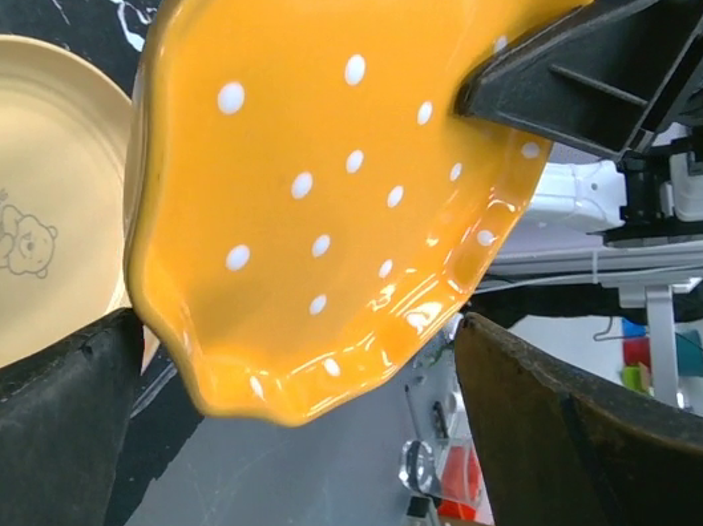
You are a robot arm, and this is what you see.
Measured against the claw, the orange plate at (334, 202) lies right.
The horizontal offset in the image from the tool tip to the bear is 14.7 cm left.
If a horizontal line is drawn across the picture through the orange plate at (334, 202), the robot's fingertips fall below it.
